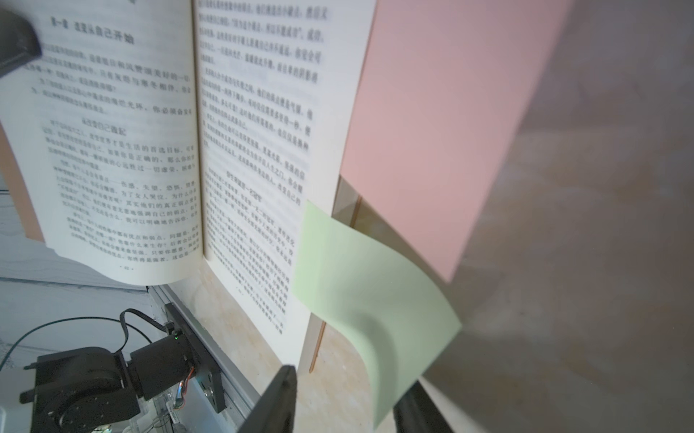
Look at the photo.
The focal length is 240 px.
From the camera's point of view, is the green sticky note located at (376,300) or the surface at (549,367) farther away?
1. the green sticky note located at (376,300) 2. the surface at (549,367)
Answer:
1.
How far back from the lens is the surface at (399,103)?
1. 0.044 metres 2. 0.100 metres 3. 0.066 metres
Answer:
3.
Checking: how far is the surface at (405,88) from my camera right now?
1. 0.103 metres 2. 0.164 metres 3. 0.064 metres 4. 0.263 metres
Answer:
3.
Distance from the green sticky note located at (376,300) to the surface at (405,88)?
1. 0.107 metres 2. 0.065 metres
Answer:
2.
How far off is the surface at (589,391) from whoever took this picture?
1. 0.034 metres 2. 0.105 metres 3. 0.060 metres 4. 0.185 metres
Answer:
3.
